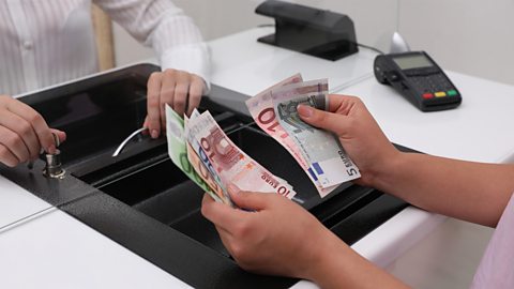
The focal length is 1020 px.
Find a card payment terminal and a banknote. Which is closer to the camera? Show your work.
Card payment terminal: at (418, 80), depth ≈ 136.0 cm
Banknote: at (275, 128), depth ≈ 106.3 cm
Compare the depths: 106.3 < 136.0
Closer to the camera: banknote
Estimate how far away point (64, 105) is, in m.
1.279
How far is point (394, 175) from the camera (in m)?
1.067
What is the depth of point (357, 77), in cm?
144.2
